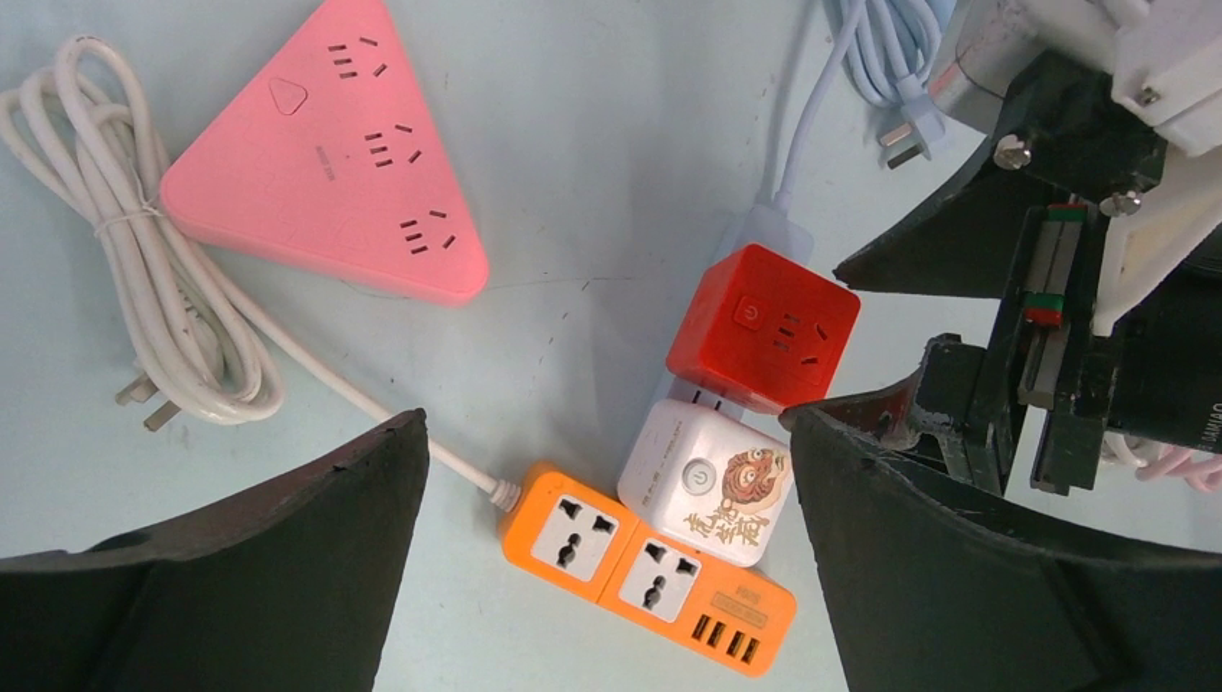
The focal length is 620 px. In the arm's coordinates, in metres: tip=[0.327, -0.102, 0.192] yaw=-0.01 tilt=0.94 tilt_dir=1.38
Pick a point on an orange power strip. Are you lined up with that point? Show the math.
Orange power strip: at (578, 541)
Where the gripper would land if lowered straight down: (530, 398)
Error right in the picture ≈ 0.021 m
Error up in the picture ≈ -0.069 m
Picture right, in the arm's axes = (cos(yaw), sin(yaw)) = (cos(-0.01), sin(-0.01)) = (1.000, -0.010)
Picture up, in the arm's axes = (-sin(yaw), cos(yaw)) = (0.010, 1.000)
Move = error right × picture right + error up × picture up = 0.021 × (1.000, -0.010) + (-0.069) × (0.010, 1.000) = (0.020, -0.069) m
Target = tip + move = (0.327, -0.102) + (0.020, -0.069) = (0.347, -0.171) m
Length of the move = √(0.020² + (-0.069)²) = 0.072 m
Lined up (within 0.02 m)? 0.072 ≥ 0.02, so no
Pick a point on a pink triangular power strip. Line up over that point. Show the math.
Pink triangular power strip: at (311, 183)
Where the gripper would land if lowered straight down: (530, 398)
Error right in the picture ≈ -0.099 m
Error up in the picture ≈ 0.096 m
Picture right, in the arm's axes = (cos(yaw), sin(yaw)) = (cos(-0.01), sin(-0.01)) = (1.000, -0.010)
Picture up, in the arm's axes = (-sin(yaw), cos(yaw)) = (0.010, 1.000)
Move = error right × picture right + error up × picture up = -0.099 × (1.000, -0.010) + 0.096 × (0.010, 1.000) = (-0.098, 0.097) m
Target = tip + move = (0.327, -0.102) + (-0.098, 0.097) = (0.229, -0.005) m
Length of the move = √((-0.098)² + 0.097²) = 0.138 m
Already lined up (within 0.02 m)? 0.138 ≥ 0.02, so no
